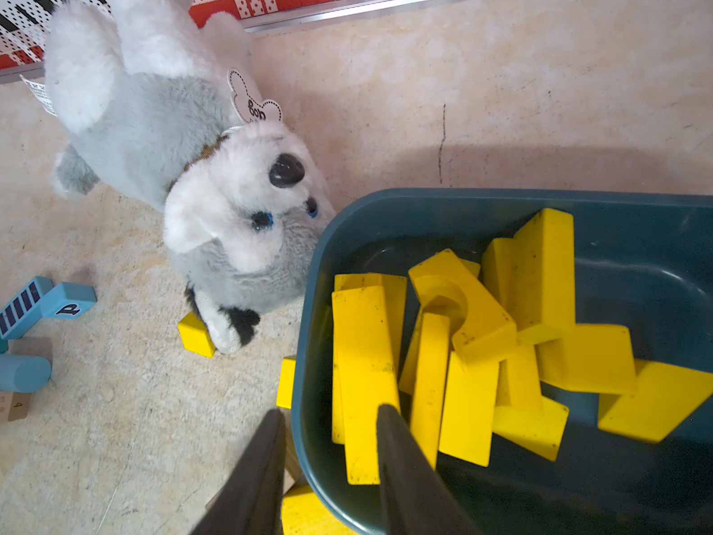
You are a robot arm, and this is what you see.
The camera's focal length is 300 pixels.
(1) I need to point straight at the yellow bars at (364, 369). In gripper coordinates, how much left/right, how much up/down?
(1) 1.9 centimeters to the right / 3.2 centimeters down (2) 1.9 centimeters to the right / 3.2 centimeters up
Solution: 1
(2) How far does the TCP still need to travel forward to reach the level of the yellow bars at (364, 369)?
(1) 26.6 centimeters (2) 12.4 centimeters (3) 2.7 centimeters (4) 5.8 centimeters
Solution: 4
